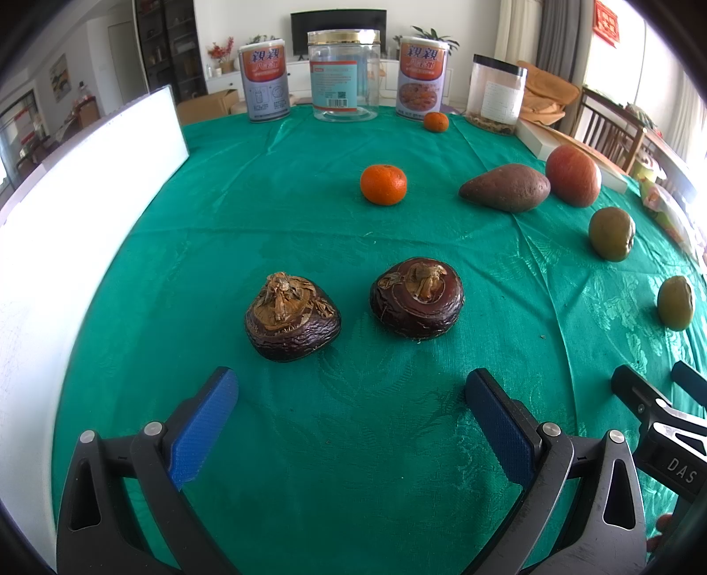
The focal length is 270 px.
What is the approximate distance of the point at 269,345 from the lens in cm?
9.9

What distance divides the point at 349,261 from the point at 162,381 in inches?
4.76

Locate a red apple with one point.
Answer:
(573, 176)

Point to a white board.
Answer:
(66, 230)

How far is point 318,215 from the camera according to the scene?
178mm

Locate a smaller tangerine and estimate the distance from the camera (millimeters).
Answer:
(435, 121), 268 millimeters

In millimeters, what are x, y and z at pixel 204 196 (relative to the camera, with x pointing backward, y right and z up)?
(-200, -125, 83)

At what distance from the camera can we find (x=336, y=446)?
0.096 metres

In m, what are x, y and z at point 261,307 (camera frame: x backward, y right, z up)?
(-0.108, -0.036, -0.006)

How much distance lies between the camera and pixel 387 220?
0.573 feet

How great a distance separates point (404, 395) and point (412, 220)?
11.4cm

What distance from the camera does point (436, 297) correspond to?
0.375 ft

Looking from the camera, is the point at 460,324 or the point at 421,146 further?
the point at 421,146

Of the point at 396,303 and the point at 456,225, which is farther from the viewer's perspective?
the point at 456,225

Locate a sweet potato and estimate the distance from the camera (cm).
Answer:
(506, 187), 16.3 cm

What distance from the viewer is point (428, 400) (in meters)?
0.106

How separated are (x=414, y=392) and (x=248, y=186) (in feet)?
0.644

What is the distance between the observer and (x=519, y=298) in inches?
5.38

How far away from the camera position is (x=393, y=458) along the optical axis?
0.093 meters

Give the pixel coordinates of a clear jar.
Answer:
(345, 74)

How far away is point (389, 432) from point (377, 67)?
1.221 feet

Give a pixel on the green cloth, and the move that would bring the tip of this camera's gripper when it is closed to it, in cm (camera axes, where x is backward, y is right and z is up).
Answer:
(274,207), offset (-5.4, -5.4, 9.6)

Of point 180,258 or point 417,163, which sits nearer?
point 180,258
